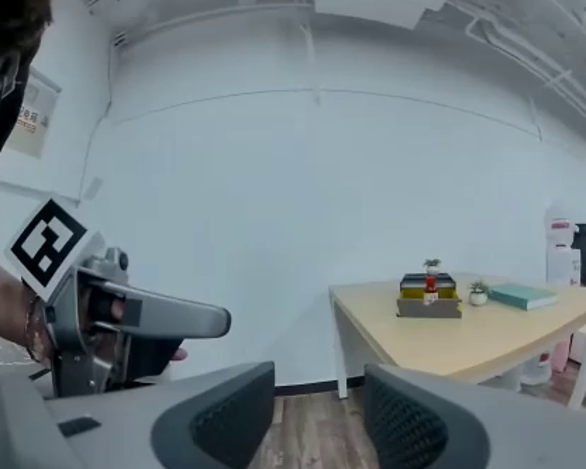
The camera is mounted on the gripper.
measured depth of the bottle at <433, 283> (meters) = 0.59
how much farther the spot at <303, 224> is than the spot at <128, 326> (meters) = 1.24
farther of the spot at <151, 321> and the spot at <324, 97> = spot at <324, 97>
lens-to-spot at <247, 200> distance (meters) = 1.40
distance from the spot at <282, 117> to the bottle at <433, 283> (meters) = 1.42
